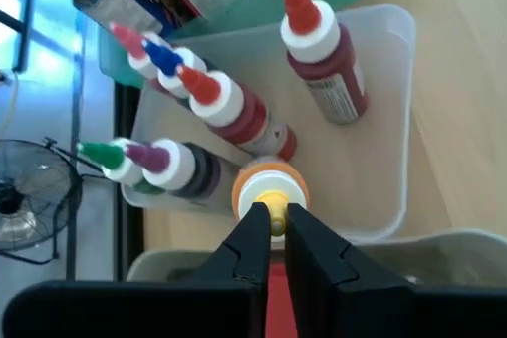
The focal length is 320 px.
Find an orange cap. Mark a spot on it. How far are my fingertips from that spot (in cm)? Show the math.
Where the fingertips would meet: at (273, 218), depth ≈ 11.0 cm
Orange cap: at (302, 10), depth ≈ 14.5 cm
Ahead = object depth − fingertip depth = 14.5 − 11.0 = 3.5 cm
Right of the fingertips ≈ 1.6 cm
Down from the fingertips ≈ -8.8 cm
Total distance = √(ahead² + right² + down²) = √(3.5² + 1.6² + (-8.8)²) = 9.6 cm
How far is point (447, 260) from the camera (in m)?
0.15
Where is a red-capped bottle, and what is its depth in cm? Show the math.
Pixel: (239, 119)
Edge pixels: (220, 135), (249, 91)
Size in the image = √((249 − 220)² + (135 − 91)²) = 53 px
Physical size ≈ 2.9 cm
Distance from the camera = focal length × physical size / size in the image = 320 × 2.9 / 53 = 17.5 cm
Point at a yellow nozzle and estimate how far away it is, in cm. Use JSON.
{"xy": [273, 198], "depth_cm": 10.9}
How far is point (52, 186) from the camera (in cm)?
145.1
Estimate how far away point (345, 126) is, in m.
0.23
